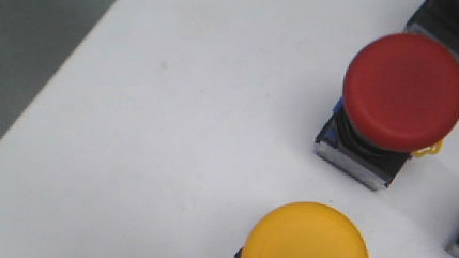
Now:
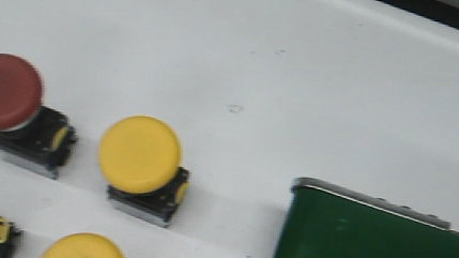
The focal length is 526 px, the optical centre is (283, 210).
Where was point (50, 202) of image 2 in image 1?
hidden
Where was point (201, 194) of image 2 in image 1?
out of view
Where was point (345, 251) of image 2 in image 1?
out of view
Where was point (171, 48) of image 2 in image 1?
out of view
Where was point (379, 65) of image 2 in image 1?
out of view
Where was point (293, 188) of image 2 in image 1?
out of view
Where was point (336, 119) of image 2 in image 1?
out of view
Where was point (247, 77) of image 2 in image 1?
out of view
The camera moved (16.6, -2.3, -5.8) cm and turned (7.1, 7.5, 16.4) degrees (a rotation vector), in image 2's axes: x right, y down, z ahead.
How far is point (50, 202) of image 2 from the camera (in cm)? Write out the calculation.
Match in image 1: hidden, so can't triangulate
Depth ≈ 31.0 cm
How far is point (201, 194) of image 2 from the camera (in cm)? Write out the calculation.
Match in image 1: out of view, so can't triangulate
Depth ≈ 32.5 cm
